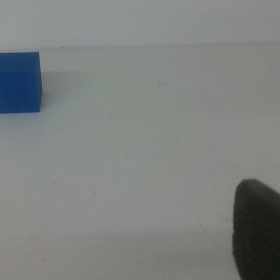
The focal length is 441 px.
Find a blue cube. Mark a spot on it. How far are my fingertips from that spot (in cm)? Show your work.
Where the fingertips would meet: at (107, 212), depth ≈ 11.9 cm
Blue cube: at (17, 82), depth ≈ 47.2 cm
Forward = object depth − fingertip depth = 47.2 − 11.9 = 35.3 cm
Right of the fingertips ≈ -8.6 cm
Down from the fingertips ≈ -5.4 cm
Straight-line distance = √(forward² + right² + down²) = √(35.3² + (-8.6)² + (-5.4)²) = 36.7 cm
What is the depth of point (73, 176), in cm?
39.6
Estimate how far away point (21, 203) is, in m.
0.367
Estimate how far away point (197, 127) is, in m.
0.457
